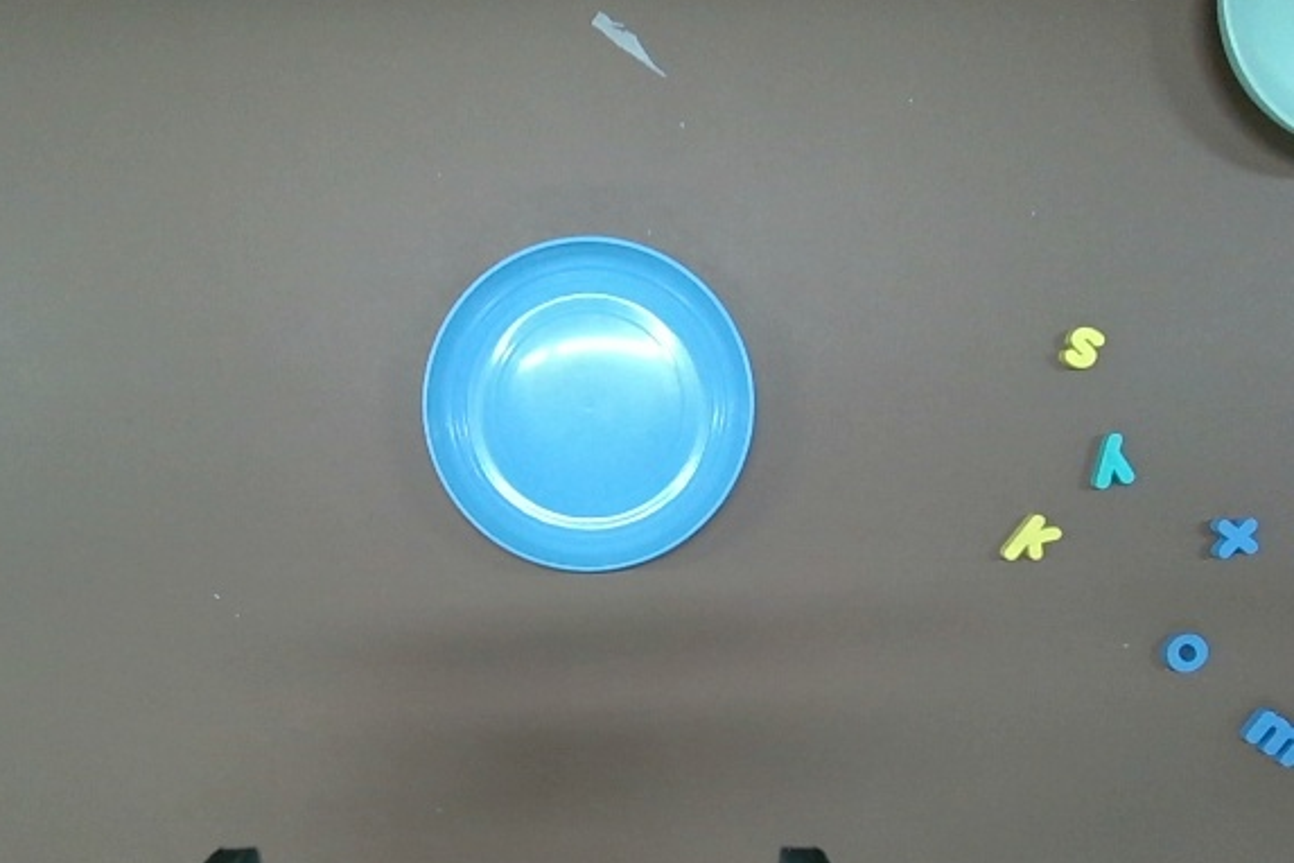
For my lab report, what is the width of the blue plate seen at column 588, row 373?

approx. 19.6 centimeters

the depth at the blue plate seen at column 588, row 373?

approx. 53.5 centimeters

